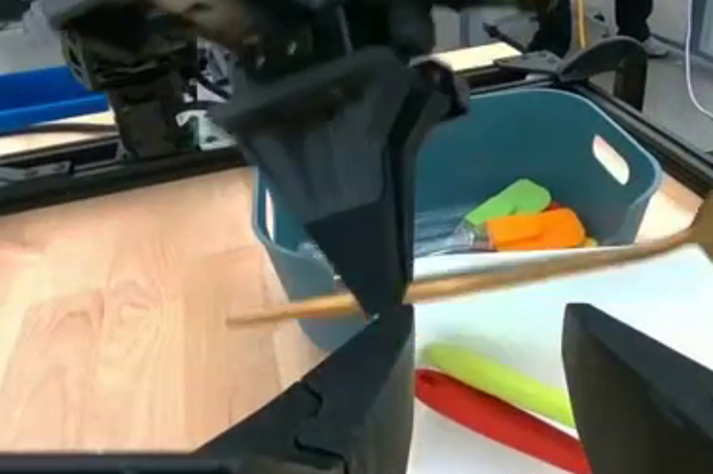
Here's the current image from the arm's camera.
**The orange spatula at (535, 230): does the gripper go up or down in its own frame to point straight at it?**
down

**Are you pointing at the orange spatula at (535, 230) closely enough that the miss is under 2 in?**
no

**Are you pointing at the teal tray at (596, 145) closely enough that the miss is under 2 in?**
no

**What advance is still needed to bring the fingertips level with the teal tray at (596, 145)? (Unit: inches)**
11

